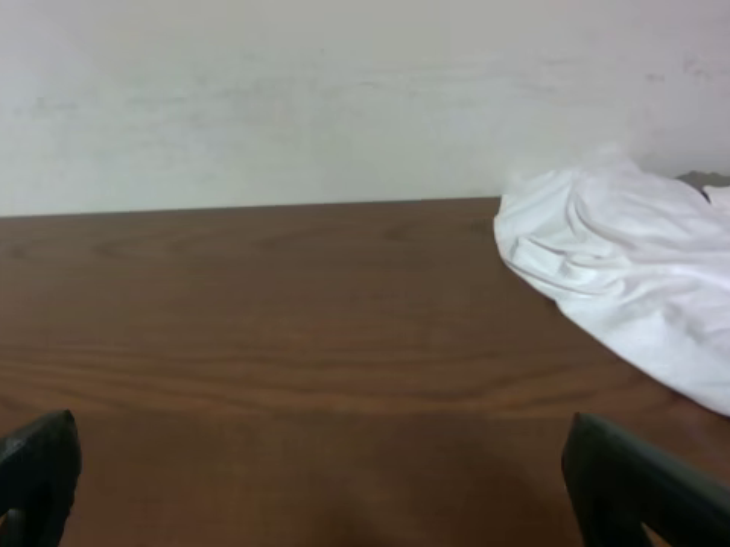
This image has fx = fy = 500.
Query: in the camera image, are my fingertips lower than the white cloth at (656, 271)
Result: Yes.
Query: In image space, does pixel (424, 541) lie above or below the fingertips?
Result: Below.
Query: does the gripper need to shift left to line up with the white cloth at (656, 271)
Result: No.
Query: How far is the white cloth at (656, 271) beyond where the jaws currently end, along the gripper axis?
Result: About 27 cm.
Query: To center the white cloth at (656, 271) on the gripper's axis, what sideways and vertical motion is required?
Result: Right 25 cm; down 8 cm.
